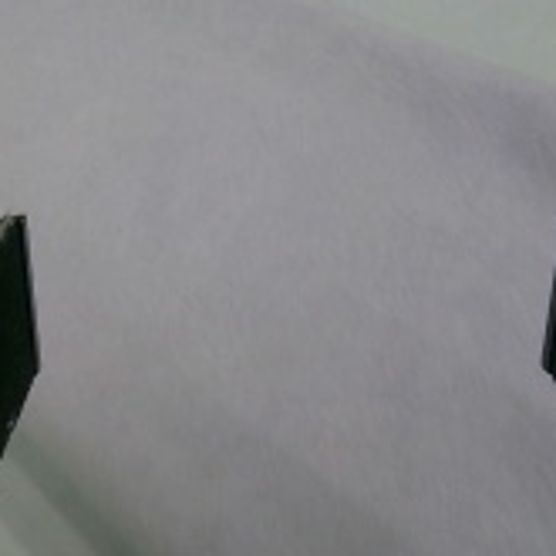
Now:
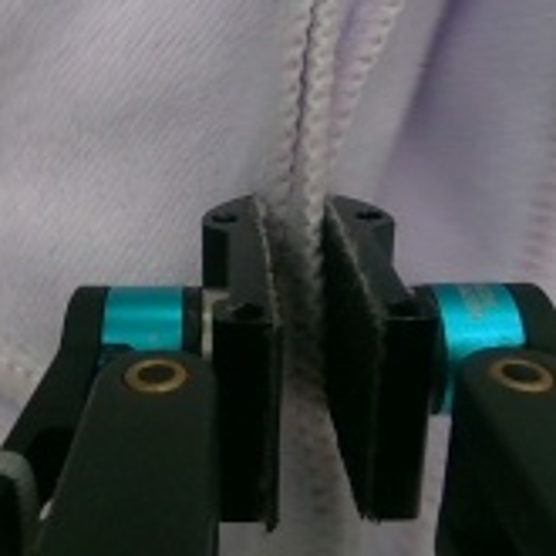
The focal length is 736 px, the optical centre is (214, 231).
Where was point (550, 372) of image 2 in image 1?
on the gripper
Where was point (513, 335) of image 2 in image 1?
on the gripper
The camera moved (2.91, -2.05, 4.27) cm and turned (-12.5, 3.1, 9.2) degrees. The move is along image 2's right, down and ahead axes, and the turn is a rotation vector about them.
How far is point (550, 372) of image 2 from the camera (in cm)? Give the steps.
Same point in image 1: it moves with the camera, so can't triangulate
Estimated depth ~ 7.0 cm
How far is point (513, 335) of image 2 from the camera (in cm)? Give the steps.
Same point in image 1: it moves with the camera, so can't triangulate
Estimated depth ~ 7.8 cm
